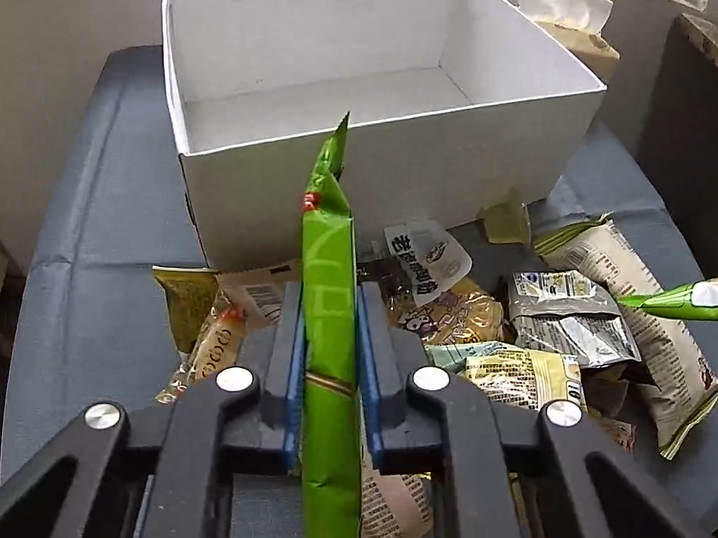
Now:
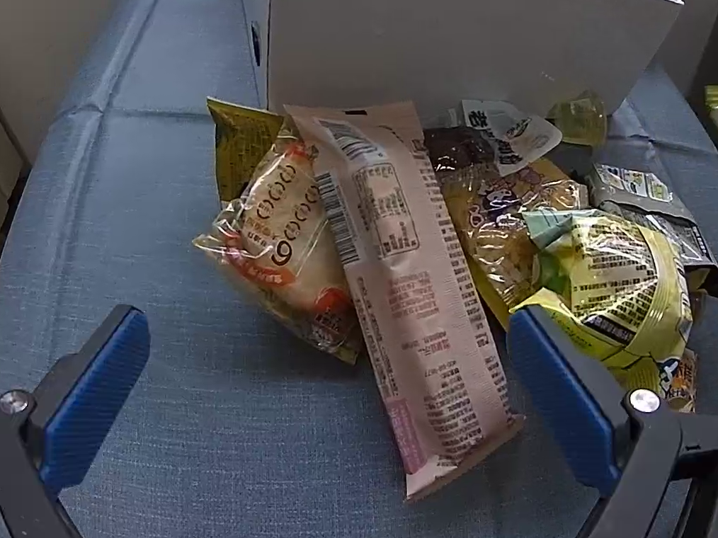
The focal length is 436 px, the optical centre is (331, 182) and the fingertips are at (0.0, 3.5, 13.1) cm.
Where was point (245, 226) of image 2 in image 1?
[194, 385]
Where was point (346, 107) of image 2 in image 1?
[272, 265]
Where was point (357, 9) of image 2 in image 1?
[266, 189]
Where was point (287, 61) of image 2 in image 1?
[215, 235]
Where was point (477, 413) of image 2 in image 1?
[394, 514]
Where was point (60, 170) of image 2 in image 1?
[43, 325]
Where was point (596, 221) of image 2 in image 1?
[487, 360]
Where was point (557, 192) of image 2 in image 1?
[472, 312]
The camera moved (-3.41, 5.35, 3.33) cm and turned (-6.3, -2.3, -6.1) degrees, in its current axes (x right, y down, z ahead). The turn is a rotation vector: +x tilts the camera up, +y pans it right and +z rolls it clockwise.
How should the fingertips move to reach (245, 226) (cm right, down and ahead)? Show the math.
Match in image 1: (194, 385)
Lens distortion: too large to triangulate
Depth by eye ≈ 16.9 cm
Right of the camera = (x - centre x) * depth / focal length = (245 - 331) * 16.9 / 436 = -3.3 cm
Down from the camera = (y - centre y) * depth / focal length = (226 - 182) * 16.9 / 436 = 1.7 cm
Offset = (right, down, depth) - fingertips = (-3.3, 1.7, 16.9) - (0.0, 3.5, 13.1) = (-3.3, -1.8, 3.8) cm
Is that point where the fingertips would close? no
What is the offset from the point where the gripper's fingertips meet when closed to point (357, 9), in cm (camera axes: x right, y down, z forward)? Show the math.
Match in image 1: (266, 189)
Lens distortion: too large to triangulate
Depth by eye ≈ 18.3 cm
Right of the camera ≈ 1.1 cm
Down from the camera ≈ -7.7 cm
Offset = (right, down, depth) - fingertips = (1.1, -7.7, 18.3) - (0.0, 3.5, 13.1) = (1.1, -11.2, 5.2) cm
Is that point where the fingertips would close? no
